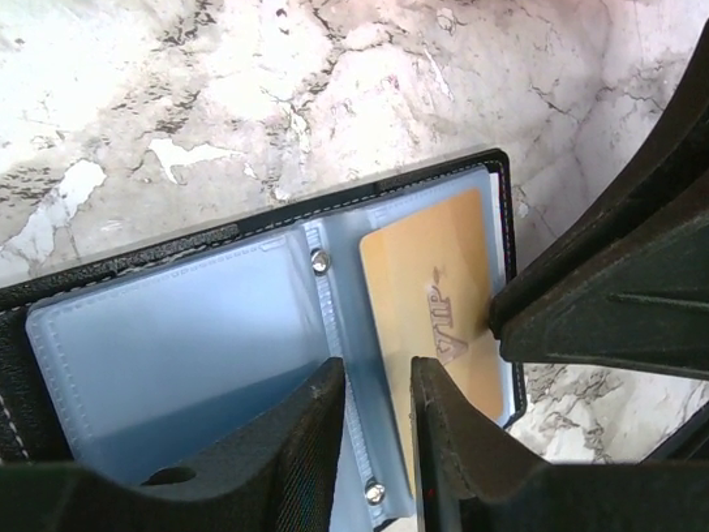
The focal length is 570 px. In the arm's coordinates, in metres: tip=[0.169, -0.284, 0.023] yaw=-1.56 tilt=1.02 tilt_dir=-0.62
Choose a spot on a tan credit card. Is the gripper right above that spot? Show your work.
Tan credit card: pixel (428, 271)
Where the gripper would land: (344, 359)
Gap right in the image ≈ 0.030 m
Gap up in the image ≈ 0.024 m
Image right, in the arm's axes = (cos(yaw), sin(yaw)) = (cos(-1.56), sin(-1.56)) = (0.011, -1.000)
Image up, in the arm's axes = (-sin(yaw), cos(yaw)) = (1.000, 0.011)
Move = gap right × image right + gap up × image up = 0.030 × (0.011, -1.000) + 0.024 × (1.000, 0.011) = (0.024, -0.030) m
Target = tip + move = (0.169, -0.284) + (0.024, -0.030) = (0.193, -0.314) m
Length of the move = √(0.024² + (-0.030)²) = 0.038 m
Lined up (within 0.02 m)? 0.038 ≥ 0.02, so no
